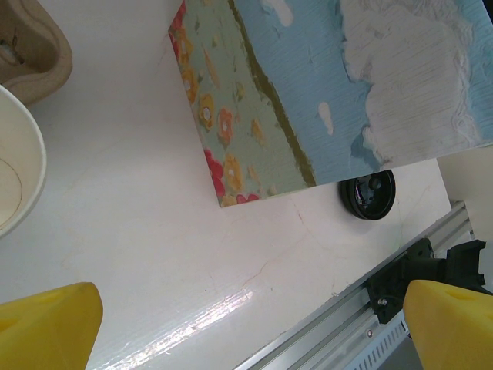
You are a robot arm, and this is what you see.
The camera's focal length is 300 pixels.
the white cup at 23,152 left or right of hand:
left
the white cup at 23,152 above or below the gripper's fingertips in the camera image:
above
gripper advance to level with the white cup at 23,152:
3.8 in
